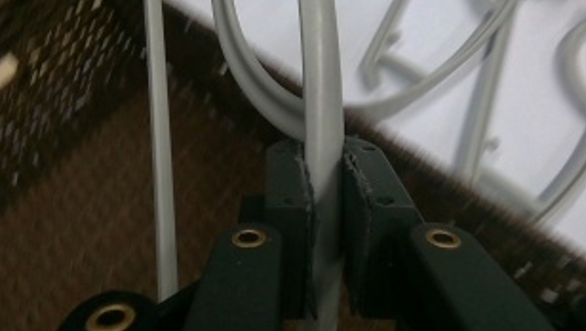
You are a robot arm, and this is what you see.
Q1. Which of the basket at <23, 204> and the point at <491, 221> is at the front, depth-wise?
A: the basket at <23, 204> B: the point at <491, 221>
A1. B

Q2. Is it the point at <351, 31> or the point at <253, 149> that's closer to the camera?
A: the point at <253, 149> B: the point at <351, 31>
A2. A

Q3. Would you say the point at <4, 54> or the point at <406, 37> is farther from the camera?
A: the point at <4, 54> B: the point at <406, 37>
A3. B

Q4. From where this photo was taken, how far away is the point at <204, 164>?
A: 323 mm B: 577 mm C: 101 mm D: 180 mm
A4. A

Q5. What is the depth value of the point at <65, 221>?
A: 654 mm B: 312 mm
A5. B

